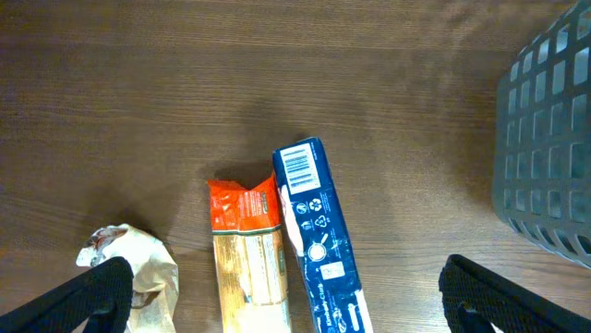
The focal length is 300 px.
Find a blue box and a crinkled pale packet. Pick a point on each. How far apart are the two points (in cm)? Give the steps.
Blue box: pixel (312, 214), depth ≈ 29.6 cm
Crinkled pale packet: pixel (122, 240), depth ≈ 33.3 cm
Difference in the image plane ≈ 21.4 cm
Depth difference = 33.3 - 29.6 = 3.7 cm
Total distance = √(difference in the image plane² + depth difference²) = √(21.4² + 3.7²) = 21.7 cm
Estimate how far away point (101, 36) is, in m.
0.41
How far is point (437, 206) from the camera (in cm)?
36.3
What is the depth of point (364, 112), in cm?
37.7
